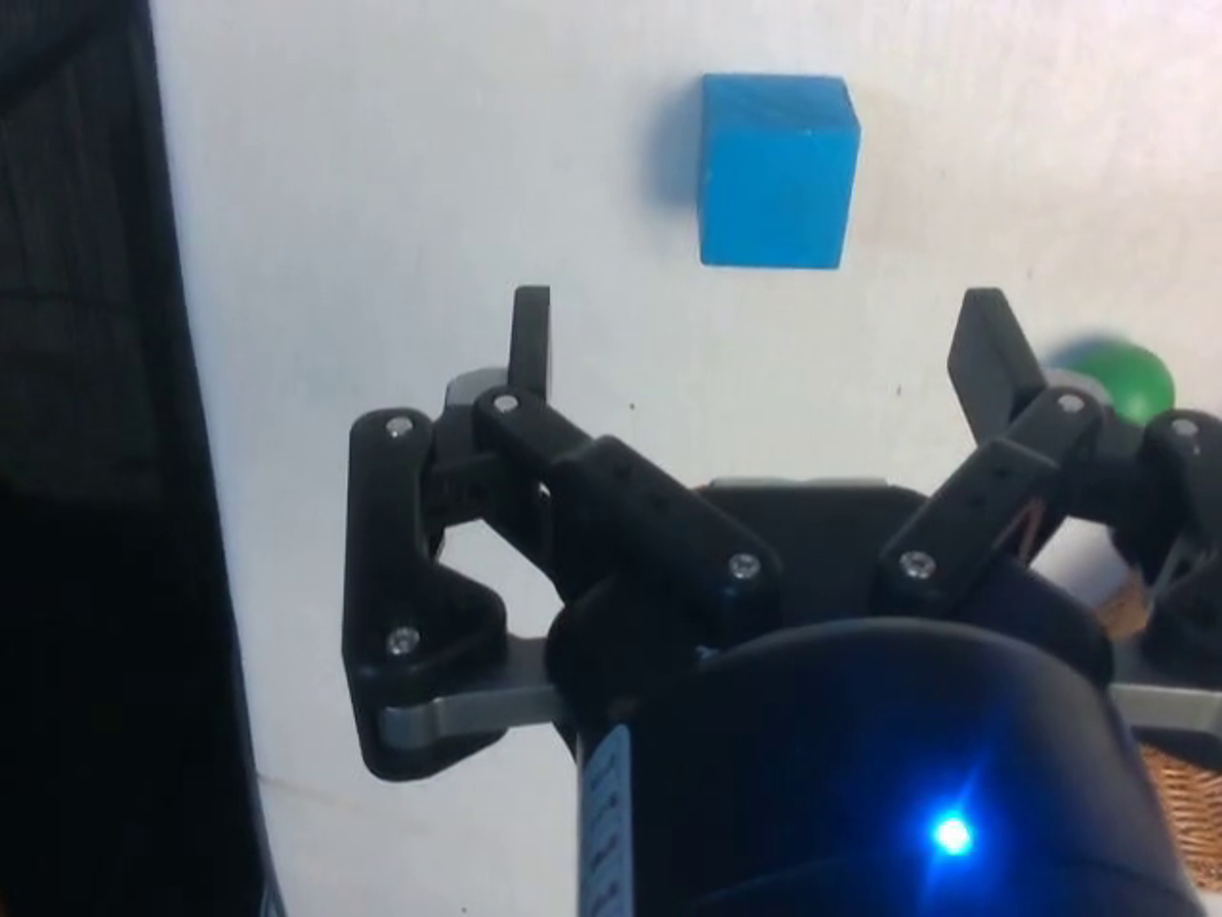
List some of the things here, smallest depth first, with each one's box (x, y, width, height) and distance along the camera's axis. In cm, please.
1. blue cube: [699, 75, 162, 194], 37.9 cm
2. green ball: [1067, 342, 107, 82], 44.9 cm

